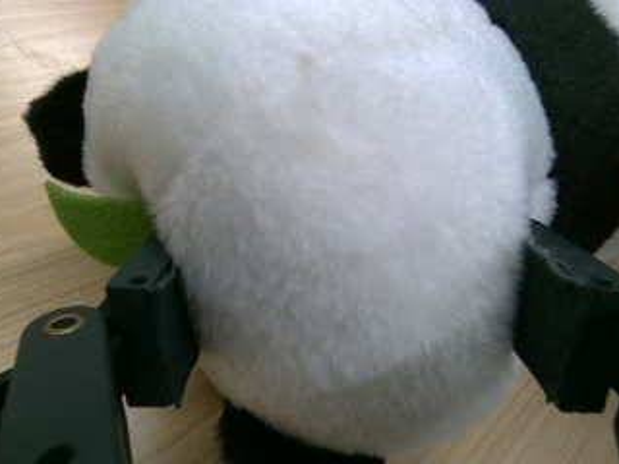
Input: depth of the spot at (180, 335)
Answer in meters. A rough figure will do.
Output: 0.08 meters.
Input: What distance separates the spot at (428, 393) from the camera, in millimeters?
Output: 72 millimeters.
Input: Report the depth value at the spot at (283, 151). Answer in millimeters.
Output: 70 millimeters.
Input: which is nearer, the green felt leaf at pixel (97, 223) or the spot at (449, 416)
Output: The spot at (449, 416).
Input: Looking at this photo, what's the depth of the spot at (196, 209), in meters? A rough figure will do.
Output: 0.07 meters.
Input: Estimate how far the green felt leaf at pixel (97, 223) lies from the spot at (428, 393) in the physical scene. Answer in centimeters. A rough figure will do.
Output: 8 centimeters.
